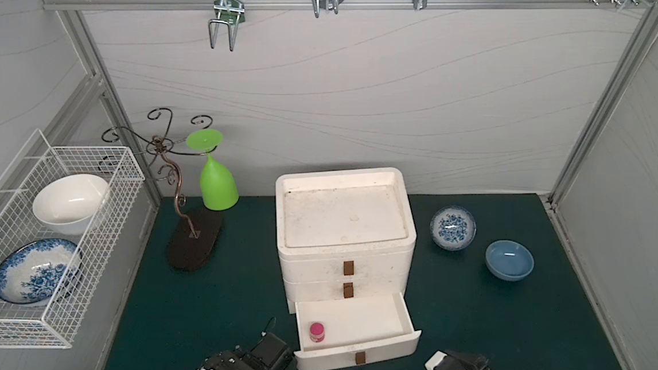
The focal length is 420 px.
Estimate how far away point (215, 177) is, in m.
0.933
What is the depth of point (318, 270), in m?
0.842
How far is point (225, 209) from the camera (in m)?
0.970
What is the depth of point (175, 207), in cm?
100.4
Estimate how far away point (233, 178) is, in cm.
97.5
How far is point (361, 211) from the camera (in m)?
0.881
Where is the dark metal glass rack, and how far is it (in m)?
(187, 248), 1.101 m
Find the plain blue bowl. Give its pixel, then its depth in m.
(511, 260), 1.076 m
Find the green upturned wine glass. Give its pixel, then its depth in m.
(218, 190), 0.945 m
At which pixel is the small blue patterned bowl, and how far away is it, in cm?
(454, 228), 113.8 cm
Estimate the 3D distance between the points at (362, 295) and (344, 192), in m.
0.227
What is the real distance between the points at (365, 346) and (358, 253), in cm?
20.0
